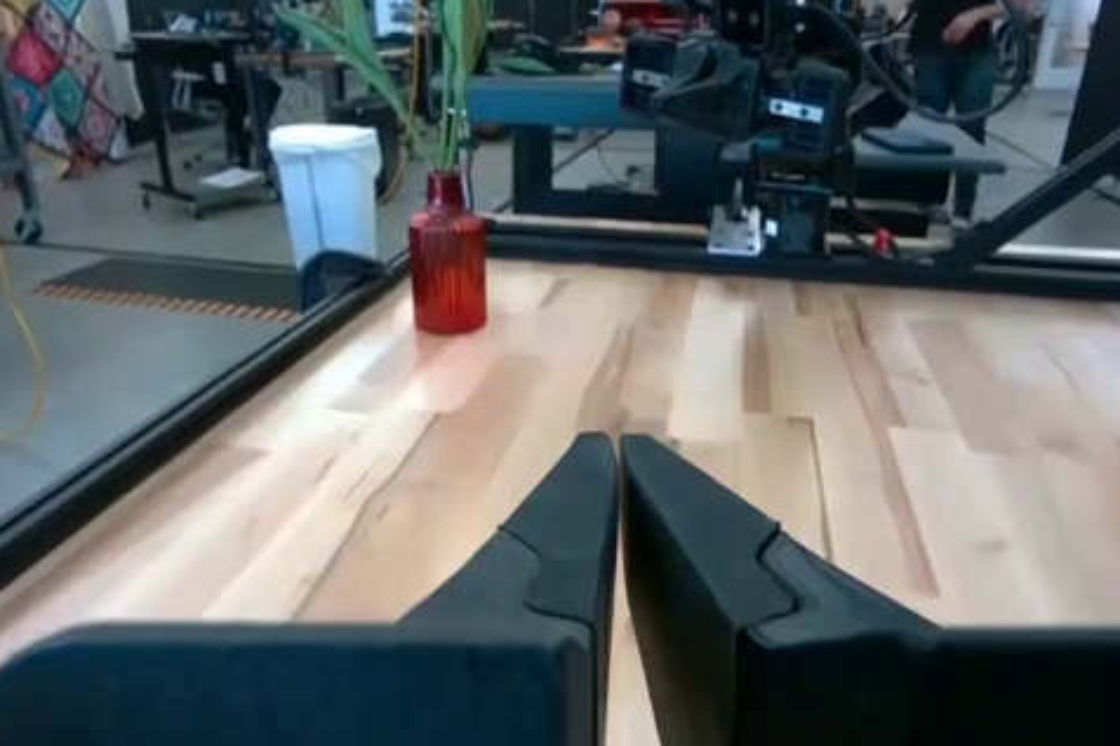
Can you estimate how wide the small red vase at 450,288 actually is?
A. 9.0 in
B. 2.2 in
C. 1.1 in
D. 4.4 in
B.
